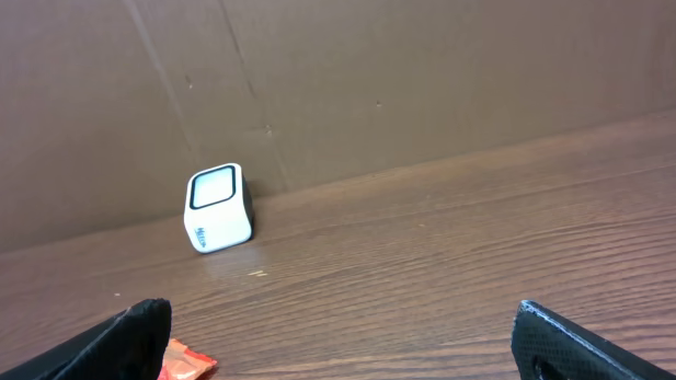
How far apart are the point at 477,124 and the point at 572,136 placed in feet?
0.491

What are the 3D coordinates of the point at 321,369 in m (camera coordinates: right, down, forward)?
(-0.014, 0.153, 0.302)

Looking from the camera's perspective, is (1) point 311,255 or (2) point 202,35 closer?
(1) point 311,255

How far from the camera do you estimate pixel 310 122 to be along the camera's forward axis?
0.609m

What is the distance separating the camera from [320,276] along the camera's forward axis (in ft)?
1.364

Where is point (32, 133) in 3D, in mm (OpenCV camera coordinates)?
(-560, -104, 646)

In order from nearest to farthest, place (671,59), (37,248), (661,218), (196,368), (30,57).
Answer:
(196,368) → (661,218) → (671,59) → (30,57) → (37,248)

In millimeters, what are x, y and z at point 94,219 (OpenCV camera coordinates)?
(-496, 60, 720)

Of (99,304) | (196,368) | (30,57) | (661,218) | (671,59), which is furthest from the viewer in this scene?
(30,57)

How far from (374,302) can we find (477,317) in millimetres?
98

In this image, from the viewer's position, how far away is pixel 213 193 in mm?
543

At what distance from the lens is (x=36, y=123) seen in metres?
0.637

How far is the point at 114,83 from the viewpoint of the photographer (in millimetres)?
598

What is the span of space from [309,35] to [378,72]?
4.81 inches

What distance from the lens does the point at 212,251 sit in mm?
532

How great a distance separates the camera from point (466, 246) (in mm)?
396

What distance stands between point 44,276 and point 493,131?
80.5cm

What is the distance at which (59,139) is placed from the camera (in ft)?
2.126

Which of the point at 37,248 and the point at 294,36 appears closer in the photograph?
the point at 294,36

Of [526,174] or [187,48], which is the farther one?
[187,48]

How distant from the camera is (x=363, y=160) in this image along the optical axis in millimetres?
633

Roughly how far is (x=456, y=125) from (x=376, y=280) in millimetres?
336

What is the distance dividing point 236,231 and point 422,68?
1.255 feet
